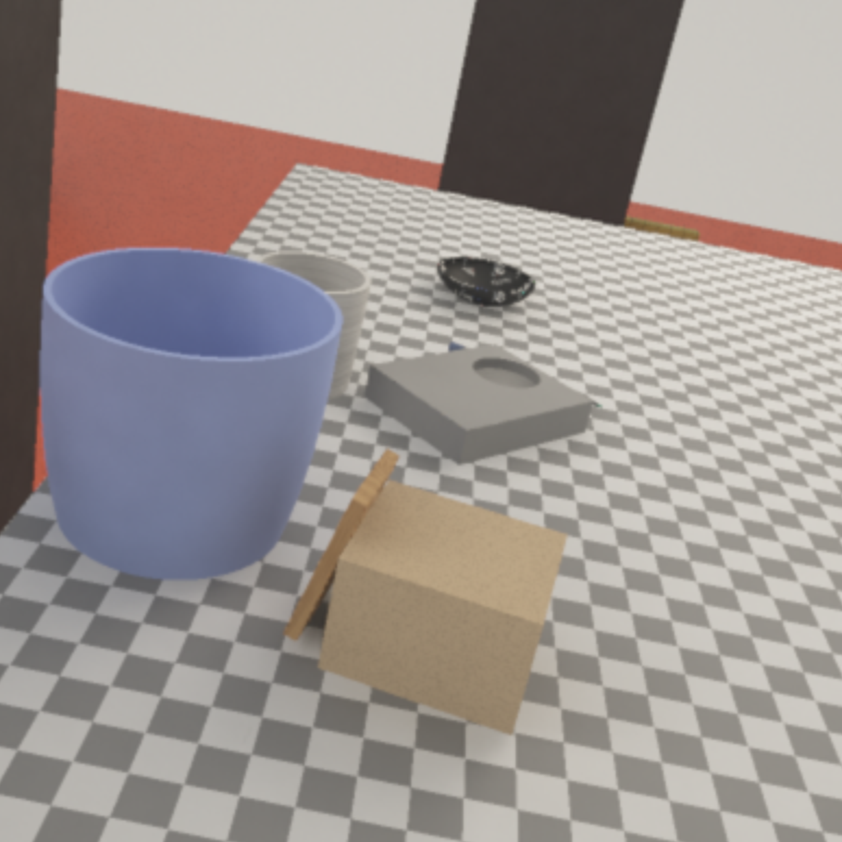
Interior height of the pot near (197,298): 11.1cm
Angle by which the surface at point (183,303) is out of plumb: 1 degree
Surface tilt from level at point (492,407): 0 degrees
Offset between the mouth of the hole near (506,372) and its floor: 0.8cm
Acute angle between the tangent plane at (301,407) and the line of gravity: 2 degrees
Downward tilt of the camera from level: 26 degrees
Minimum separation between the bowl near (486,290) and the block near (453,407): 11.5cm
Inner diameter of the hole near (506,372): 4.6cm
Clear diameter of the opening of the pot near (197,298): 12.7cm
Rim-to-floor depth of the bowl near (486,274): 2.1cm
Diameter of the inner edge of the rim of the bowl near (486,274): 8.2cm
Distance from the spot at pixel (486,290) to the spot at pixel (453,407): 23.5cm
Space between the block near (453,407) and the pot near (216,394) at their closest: 11.6cm
